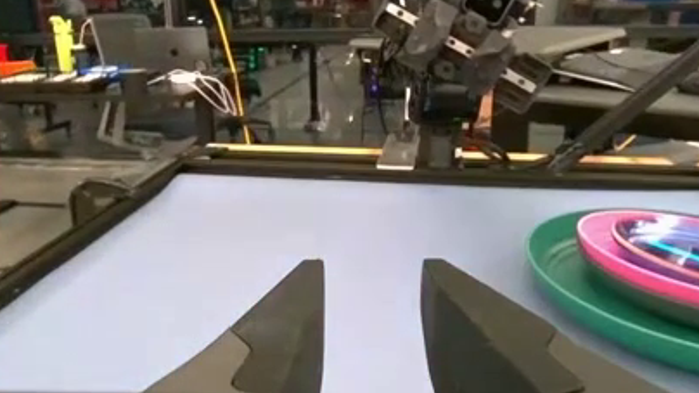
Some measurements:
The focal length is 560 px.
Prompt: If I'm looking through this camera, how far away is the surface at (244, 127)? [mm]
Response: 2420 mm

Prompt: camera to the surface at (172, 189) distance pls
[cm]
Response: 73.0 cm

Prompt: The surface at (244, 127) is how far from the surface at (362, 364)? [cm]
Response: 213.3 cm

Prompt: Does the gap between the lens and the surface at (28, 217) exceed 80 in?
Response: yes

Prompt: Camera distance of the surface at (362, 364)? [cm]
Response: 38.0 cm

